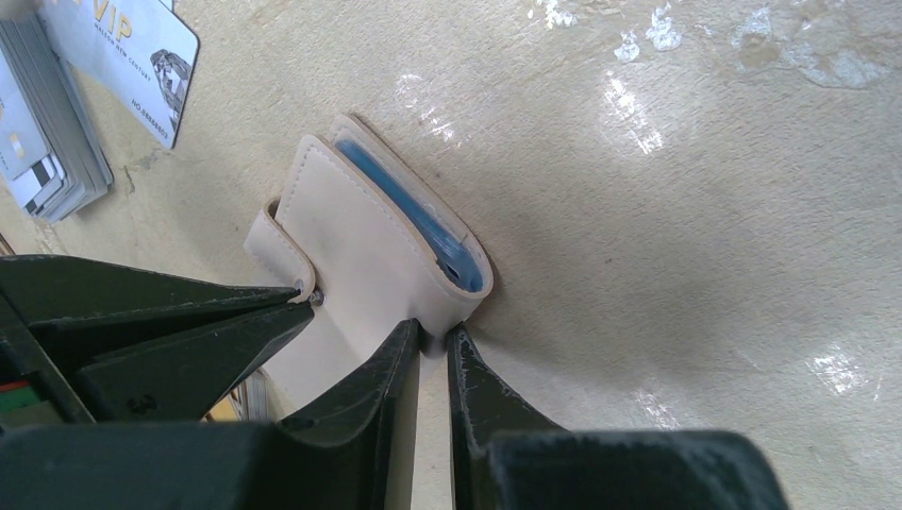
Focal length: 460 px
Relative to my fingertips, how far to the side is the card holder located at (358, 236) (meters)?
0.023 to the left
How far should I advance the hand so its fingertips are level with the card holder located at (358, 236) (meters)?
0.021
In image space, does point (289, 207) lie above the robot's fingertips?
yes
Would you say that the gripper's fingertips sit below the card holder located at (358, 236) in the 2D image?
yes
